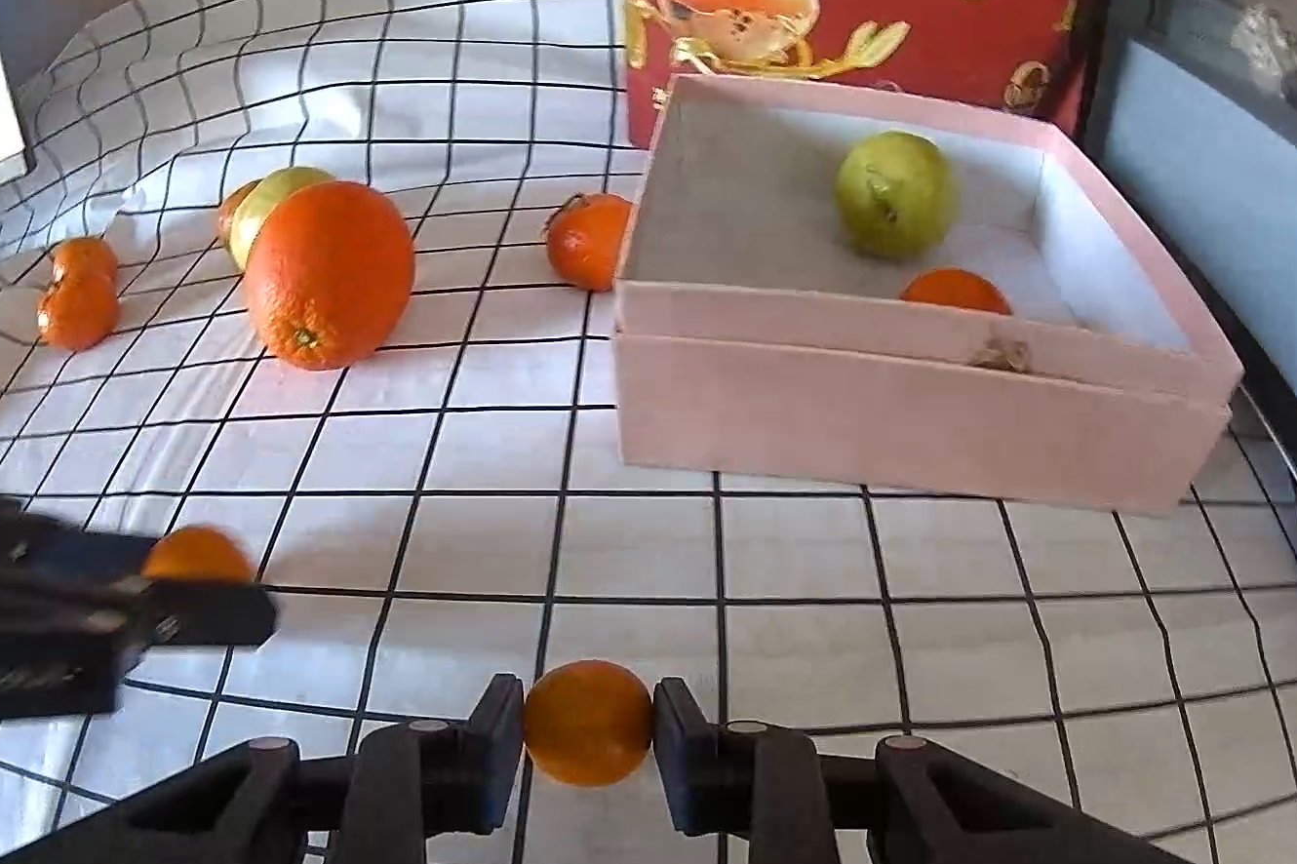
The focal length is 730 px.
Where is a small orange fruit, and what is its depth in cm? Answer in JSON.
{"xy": [590, 711], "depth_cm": 13.6}
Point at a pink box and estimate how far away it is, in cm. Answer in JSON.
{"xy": [769, 350], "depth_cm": 18.3}
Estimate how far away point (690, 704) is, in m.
0.120
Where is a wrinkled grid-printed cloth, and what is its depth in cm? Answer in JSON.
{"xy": [439, 509], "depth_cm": 22.7}
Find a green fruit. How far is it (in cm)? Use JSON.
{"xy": [894, 178], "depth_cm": 25.8}
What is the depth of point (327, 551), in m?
0.220
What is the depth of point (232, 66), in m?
0.352
